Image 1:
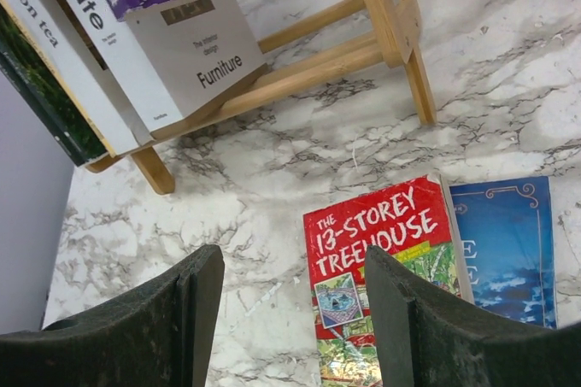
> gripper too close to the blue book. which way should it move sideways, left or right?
Left
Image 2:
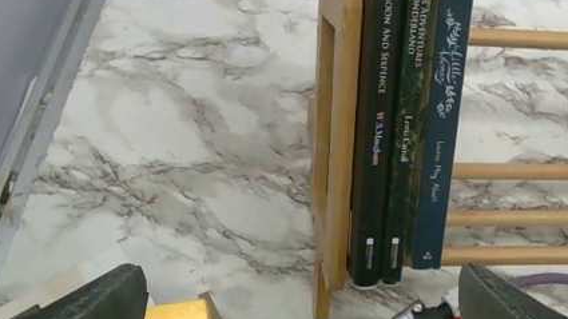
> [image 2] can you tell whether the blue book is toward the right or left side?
Right
